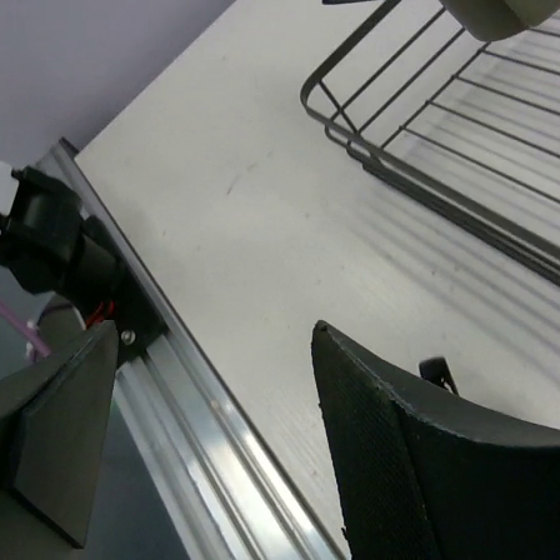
<question>my fingertips and the rack near column 485, row 131: how far apart, in m? No need to be exact. Number only.</question>
<answer>0.34</answer>
